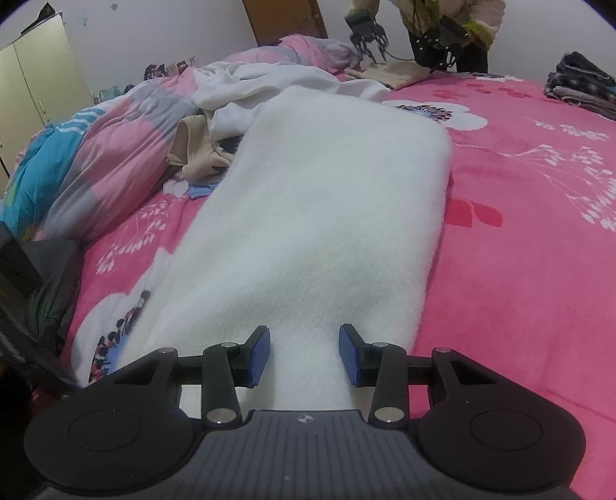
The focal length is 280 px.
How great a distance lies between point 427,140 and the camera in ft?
0.692

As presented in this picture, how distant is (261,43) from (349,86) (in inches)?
98.32

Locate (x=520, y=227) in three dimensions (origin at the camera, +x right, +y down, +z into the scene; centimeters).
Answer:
(18.6, -3.2, 19.8)

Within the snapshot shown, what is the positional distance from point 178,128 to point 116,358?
0.410 m

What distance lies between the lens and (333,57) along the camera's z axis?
105.7cm

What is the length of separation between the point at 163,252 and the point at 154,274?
0.036 metres

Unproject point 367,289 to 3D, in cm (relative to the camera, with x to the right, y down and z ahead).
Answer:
(3.2, 1.3, 14.9)

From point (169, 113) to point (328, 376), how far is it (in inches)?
22.91

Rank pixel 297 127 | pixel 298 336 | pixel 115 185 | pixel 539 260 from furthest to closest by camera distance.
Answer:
pixel 115 185 > pixel 297 127 > pixel 539 260 > pixel 298 336

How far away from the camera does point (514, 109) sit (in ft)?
1.323

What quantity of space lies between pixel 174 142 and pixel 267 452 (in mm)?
557

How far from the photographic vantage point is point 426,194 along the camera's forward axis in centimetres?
18.3

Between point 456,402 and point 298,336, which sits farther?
point 298,336

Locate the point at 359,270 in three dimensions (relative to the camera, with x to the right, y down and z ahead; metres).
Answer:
(0.028, 0.003, 0.153)

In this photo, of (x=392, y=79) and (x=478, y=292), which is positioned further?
(x=392, y=79)

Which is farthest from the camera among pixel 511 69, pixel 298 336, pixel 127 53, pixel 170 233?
pixel 127 53

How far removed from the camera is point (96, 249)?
16.50 inches

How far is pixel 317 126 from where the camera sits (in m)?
0.223

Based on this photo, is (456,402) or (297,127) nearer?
(456,402)

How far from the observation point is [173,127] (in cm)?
48.1

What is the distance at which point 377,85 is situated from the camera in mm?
374

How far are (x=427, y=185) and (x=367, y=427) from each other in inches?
7.01

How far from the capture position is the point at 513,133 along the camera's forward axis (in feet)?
1.069
